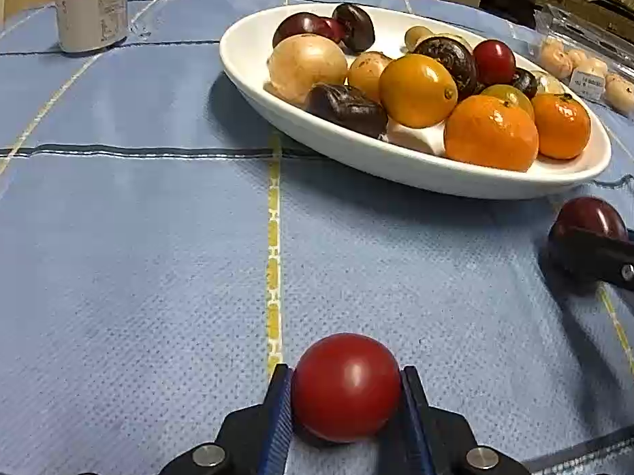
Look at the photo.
If a robot used the plum seen at 590,216's position as its estimate of where the small red tomato seen at 346,388 is, which way would that estimate be off in the image, right or left?
right
To bring the plum seen at 590,216 toward the small red tomato seen at 346,388, should the gripper drag it leftward in the image?
yes
If depth is the z coordinate along the optical axis, pointing away from the lens, is the depth of the plum seen at 590,216 lower than that of the small red tomato seen at 346,388?
no
Suppose a leash fixed at the camera lets a toy go as far as the small red tomato seen at 346,388 at most. Could the toy get to the plum seen at 590,216?
no
